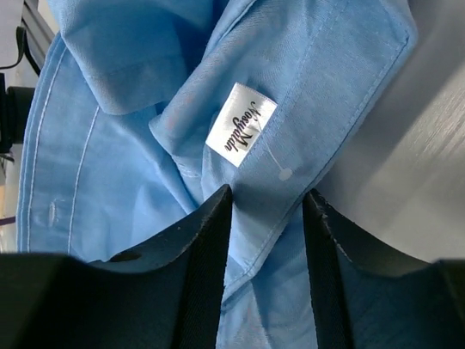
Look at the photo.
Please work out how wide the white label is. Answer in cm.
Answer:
1.9 centimeters.
